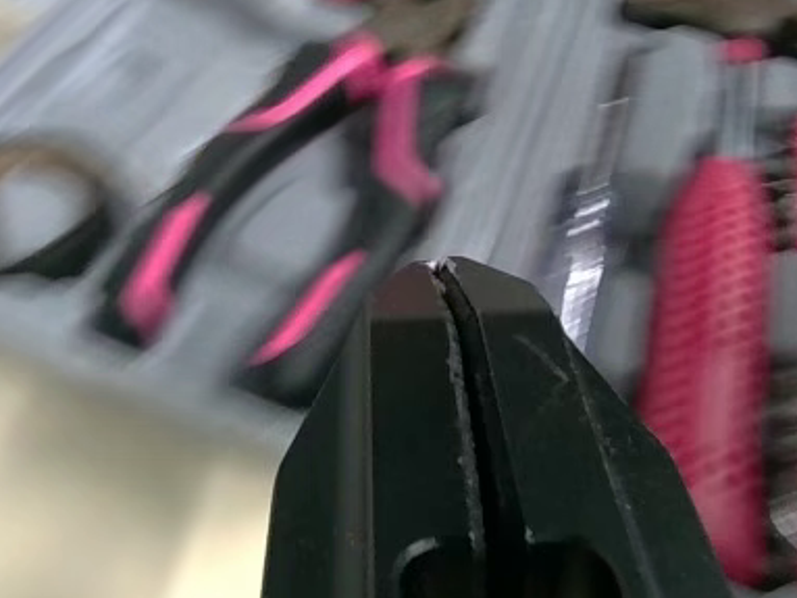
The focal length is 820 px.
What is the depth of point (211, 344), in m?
0.160
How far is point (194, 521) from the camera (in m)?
0.147
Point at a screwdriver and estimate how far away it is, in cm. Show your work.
Pixel: (706, 374)
Edges: (653, 310), (765, 311)
Size in pixels = √((765 - 653)² + (311 - 310)²) = 112 px
Physical size ≈ 2.3 cm
Depth = focal length × physical size / size in pixels = 820 × 2.3 / 112 = 16.8 cm
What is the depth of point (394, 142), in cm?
18.6
